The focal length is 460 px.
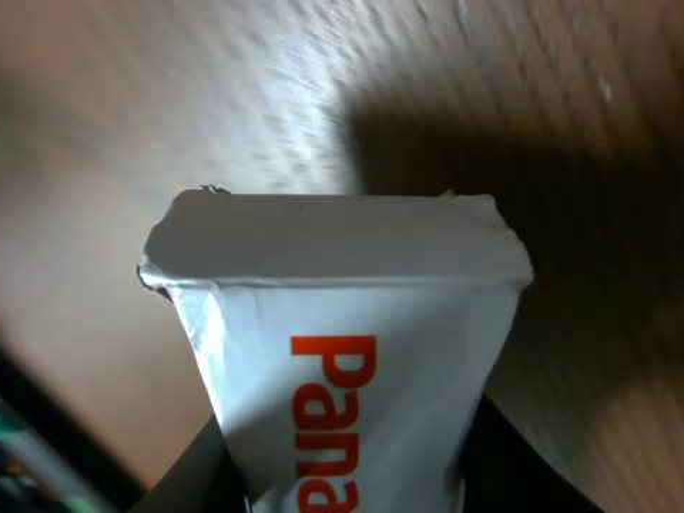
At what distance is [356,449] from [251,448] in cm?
1.5

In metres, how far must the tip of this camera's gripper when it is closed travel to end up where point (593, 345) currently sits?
0.06

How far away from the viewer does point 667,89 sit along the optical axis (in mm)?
67

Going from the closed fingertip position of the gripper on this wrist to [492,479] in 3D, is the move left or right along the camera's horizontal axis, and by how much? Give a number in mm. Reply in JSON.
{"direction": "right", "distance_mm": 20}

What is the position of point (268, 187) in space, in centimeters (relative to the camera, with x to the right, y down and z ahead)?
(-1.7, -1.6, 11.0)

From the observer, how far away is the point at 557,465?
12.0 centimetres

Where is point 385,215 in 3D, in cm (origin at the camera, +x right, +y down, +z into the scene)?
(0.6, -0.6, 6.5)

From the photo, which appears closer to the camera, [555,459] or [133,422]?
[555,459]

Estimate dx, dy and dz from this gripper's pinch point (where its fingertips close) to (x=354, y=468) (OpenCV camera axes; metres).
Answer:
(0.002, -0.004, -0.027)

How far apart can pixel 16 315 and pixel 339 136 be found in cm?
21.6

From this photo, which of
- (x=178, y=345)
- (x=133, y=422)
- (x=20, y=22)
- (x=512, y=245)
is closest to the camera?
(x=512, y=245)

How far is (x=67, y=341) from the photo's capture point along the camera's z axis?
0.22 meters

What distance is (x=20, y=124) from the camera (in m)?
0.14

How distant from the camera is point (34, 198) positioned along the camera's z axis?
6.25 inches

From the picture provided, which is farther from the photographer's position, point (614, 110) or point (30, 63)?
point (30, 63)

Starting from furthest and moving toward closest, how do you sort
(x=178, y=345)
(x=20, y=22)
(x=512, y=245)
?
(x=178, y=345), (x=20, y=22), (x=512, y=245)

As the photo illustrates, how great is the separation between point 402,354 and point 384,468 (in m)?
0.02

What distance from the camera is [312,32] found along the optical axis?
0.08m

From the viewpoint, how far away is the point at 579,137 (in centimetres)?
7.5

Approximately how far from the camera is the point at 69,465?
27.0 cm

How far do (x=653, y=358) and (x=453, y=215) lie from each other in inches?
2.33

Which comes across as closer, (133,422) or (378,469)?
(378,469)

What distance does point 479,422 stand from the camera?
0.07 meters

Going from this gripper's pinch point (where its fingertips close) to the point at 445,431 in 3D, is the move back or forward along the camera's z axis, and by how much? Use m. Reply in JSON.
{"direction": "back", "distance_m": 0.029}

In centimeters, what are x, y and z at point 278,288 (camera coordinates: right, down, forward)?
(-0.8, 0.4, 5.6)

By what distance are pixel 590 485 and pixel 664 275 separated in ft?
0.22

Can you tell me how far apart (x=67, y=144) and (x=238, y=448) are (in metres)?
0.11
